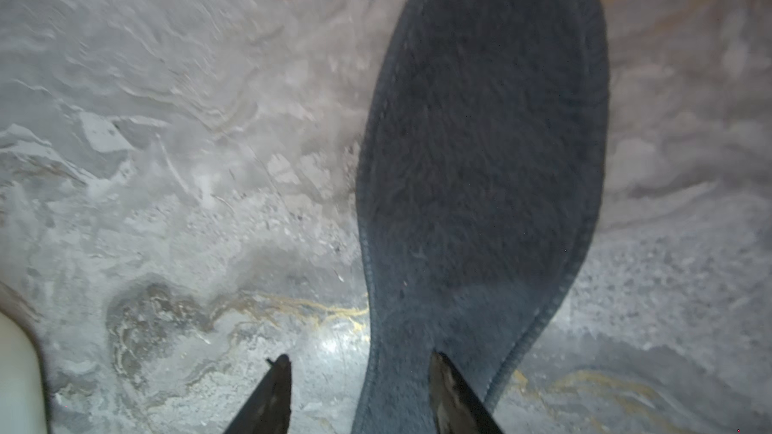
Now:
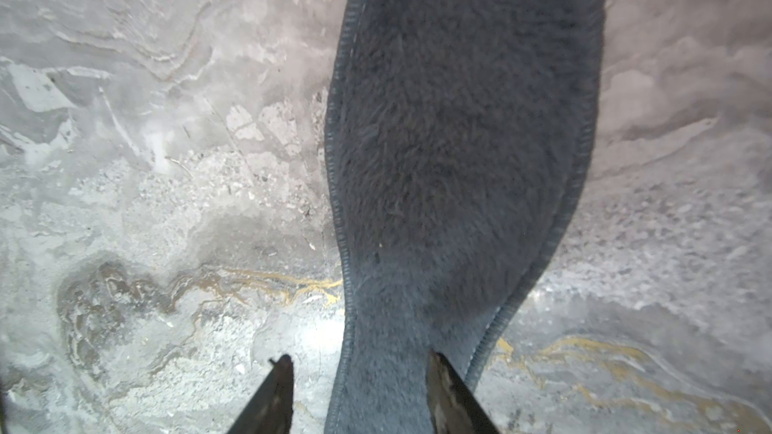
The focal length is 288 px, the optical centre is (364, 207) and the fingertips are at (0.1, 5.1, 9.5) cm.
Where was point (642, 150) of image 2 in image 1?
[647, 207]
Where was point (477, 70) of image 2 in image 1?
[494, 137]
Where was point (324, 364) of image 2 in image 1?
[349, 385]
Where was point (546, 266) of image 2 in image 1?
[558, 307]
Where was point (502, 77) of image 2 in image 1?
[516, 144]
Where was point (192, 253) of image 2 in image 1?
[231, 279]
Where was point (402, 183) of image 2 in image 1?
[426, 231]
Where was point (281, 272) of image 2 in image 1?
[312, 300]
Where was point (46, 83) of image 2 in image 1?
[110, 129]
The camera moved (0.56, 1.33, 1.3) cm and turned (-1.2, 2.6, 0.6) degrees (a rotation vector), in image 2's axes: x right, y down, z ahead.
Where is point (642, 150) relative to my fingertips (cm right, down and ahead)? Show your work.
Same point in image 1: (647, 207)
Lens distortion: small
Corrected for the turn = (647, 207) rotated by (1.2, -2.6, -0.6) degrees = (622, 198)
Parallax in y = 198 - 150 = 48 px
Pixels from centre = 198 - 207 = -9 px
Depth = (focal length × move down - pixels from centre × move ahead) / parallax = (288 × 1.33 - (-9) × 1.3) / 48 = (383.04 - (-11.7)) / 48 = 394.74 / 48 = 8.2 cm
Right of the camera = (x - centre x) × depth / focal length = (642 - 364) × 8.2 / 288 = 7.9 cm
Down from the camera = (y - centre y) × depth / focal length = (150 - 207) × 8.2 / 288 = -1.6 cm
From the fingertips = (right, down, depth) - fingertips = (7.9, -1.6, 8.2) - (0.1, 5.1, 9.5) = (7.8, -6.7, -1.3) cm
Between the fingers? no
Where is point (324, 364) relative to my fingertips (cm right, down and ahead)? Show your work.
Same point in image 1: (349, 385)
Lens distortion: small
Corrected for the turn = (349, 385) rotated by (1.2, -2.6, -0.6) degrees = (338, 378)
Parallax in x = 338 - 324 = 14 px
Pixels from centre = 338 - 364 = -26 px
Depth = (focal length × move right - pixels from centre × move ahead) / parallax = (288 × 0.56 - (-26) × 1.3) / 14 = (161.28 - (-33.8)) / 14 = 195.08 / 14 = 13.9 cm
Right of the camera ≈ -1.9 cm
Down from the camera ≈ 7.1 cm
From the fingertips = (right, down, depth) - fingertips = (-1.9, 7.1, 13.9) - (0.1, 5.1, 9.5) = (-2.0, 2.0, 4.4) cm
Between the fingers? no
